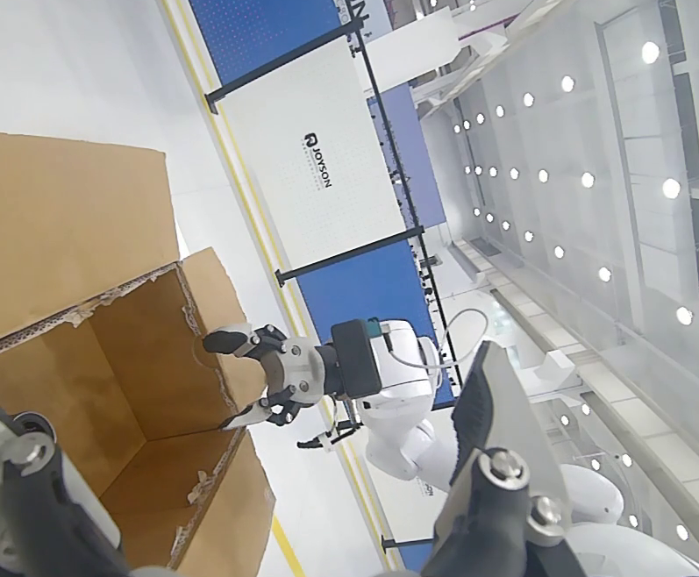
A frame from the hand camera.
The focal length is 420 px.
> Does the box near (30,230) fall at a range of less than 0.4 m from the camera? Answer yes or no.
yes
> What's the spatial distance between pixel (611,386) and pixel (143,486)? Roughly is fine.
7.5 m
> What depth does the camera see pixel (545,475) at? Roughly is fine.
0.1 m
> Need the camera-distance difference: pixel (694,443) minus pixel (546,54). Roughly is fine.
-1.1 m
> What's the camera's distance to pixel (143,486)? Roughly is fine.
0.4 m
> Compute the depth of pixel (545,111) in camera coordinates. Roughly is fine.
7.0 m
